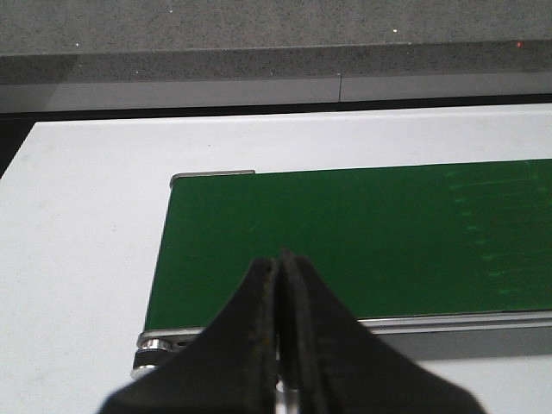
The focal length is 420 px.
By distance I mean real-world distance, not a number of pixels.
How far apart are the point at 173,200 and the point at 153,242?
0.08 m

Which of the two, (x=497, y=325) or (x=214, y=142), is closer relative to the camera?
(x=497, y=325)

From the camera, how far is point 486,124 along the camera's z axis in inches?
21.33

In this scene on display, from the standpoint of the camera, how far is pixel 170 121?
573 millimetres

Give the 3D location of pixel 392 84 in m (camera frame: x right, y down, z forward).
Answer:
(0.152, -0.135, 0.556)

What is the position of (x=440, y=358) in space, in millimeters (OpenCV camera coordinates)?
(130, 136, 340)

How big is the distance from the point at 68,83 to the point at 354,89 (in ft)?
1.22

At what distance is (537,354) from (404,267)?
0.13 metres

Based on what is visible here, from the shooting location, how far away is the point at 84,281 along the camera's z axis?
0.40 meters

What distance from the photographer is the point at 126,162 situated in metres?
0.52

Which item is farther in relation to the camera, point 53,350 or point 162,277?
point 53,350

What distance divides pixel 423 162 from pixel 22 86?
0.51 meters

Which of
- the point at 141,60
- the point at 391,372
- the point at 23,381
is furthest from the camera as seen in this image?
the point at 141,60

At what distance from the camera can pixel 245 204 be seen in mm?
371

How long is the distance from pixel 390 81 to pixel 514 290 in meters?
0.33

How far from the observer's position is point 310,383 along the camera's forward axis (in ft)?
0.23

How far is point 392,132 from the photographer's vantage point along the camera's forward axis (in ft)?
1.77

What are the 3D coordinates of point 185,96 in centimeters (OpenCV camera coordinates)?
(-12.2, -12.2, 56.6)

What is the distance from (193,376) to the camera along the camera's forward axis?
6.2 cm

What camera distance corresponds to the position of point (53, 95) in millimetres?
563

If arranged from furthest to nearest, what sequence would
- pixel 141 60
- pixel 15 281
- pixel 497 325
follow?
1. pixel 141 60
2. pixel 15 281
3. pixel 497 325

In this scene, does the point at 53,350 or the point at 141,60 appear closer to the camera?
the point at 53,350

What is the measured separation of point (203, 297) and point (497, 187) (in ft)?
0.88
